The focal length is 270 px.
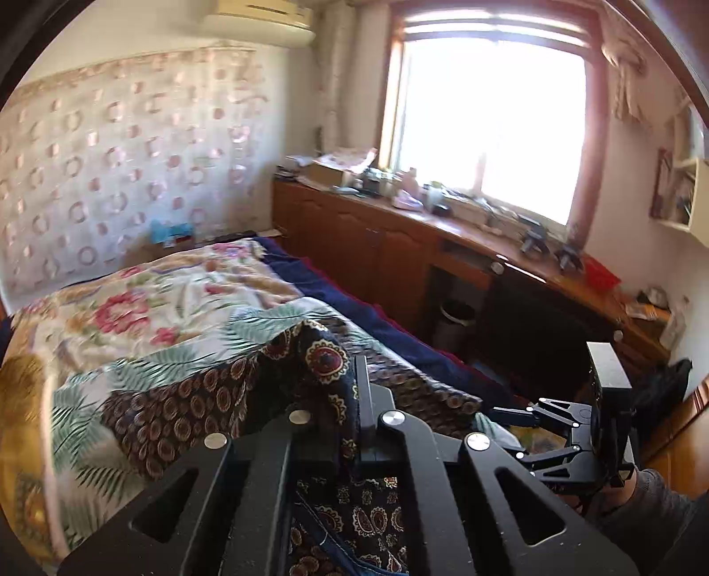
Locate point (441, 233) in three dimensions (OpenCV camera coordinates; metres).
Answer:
(0.439, -0.308, 1.213)

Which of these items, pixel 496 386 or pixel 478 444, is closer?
pixel 478 444

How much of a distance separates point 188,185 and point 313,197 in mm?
887

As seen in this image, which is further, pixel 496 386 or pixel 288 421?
pixel 496 386

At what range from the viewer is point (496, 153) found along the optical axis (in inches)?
50.59

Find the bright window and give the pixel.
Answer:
[492,128]

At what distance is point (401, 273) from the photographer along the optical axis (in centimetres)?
143.3

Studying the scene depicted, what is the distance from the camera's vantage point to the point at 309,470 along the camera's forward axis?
6.6 centimetres

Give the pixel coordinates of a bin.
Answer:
(452, 323)

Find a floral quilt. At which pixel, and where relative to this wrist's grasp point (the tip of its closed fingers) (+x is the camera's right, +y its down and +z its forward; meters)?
(146, 301), offset (-0.750, -0.025, 0.690)

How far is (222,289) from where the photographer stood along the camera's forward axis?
3.132ft

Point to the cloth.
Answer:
(325,359)

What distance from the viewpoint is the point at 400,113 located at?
5.158ft

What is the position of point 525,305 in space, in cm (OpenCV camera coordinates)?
(47.6, 1.8, 62.3)

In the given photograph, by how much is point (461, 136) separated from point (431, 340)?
4.204ft

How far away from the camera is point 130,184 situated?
1.226 meters

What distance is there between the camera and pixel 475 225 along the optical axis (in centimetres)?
136.5

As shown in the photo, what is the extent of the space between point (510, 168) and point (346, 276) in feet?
4.062

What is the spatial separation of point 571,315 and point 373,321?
620 mm

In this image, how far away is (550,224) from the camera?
1154 millimetres

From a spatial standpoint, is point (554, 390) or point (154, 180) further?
point (154, 180)
